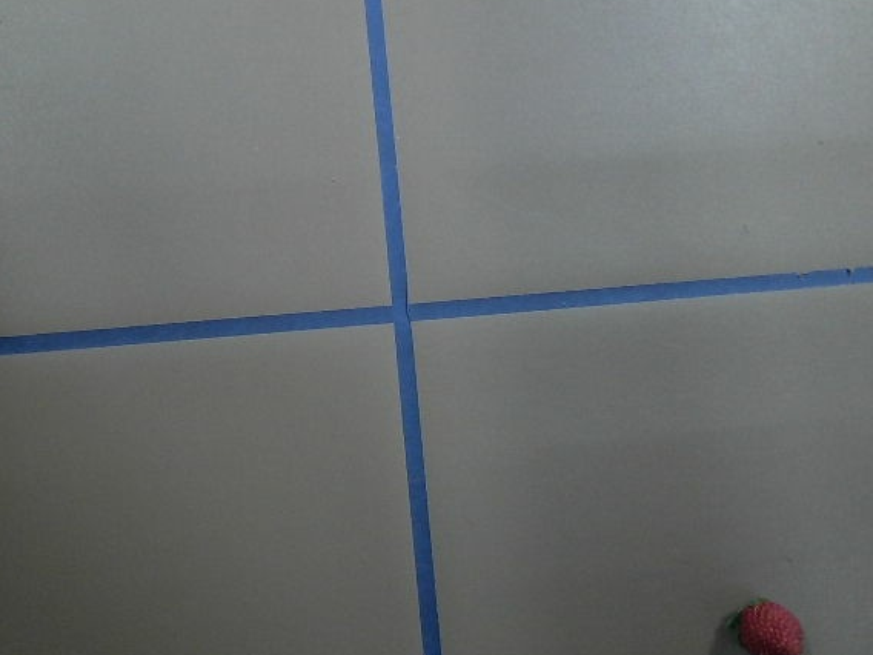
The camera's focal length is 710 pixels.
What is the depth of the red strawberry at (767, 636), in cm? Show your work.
Physical size ≈ 3.0 cm
Endpoints: (751, 653), (791, 612)
Size in pixels = √((791 - 751)² + (653 - 612)²) = 57 px
Distance = focal length · physical size / size in pixels = 710 · 3.0 / 57 = 37.4 cm
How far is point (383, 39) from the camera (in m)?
0.414
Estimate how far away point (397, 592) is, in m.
0.392
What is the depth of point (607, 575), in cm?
39.8
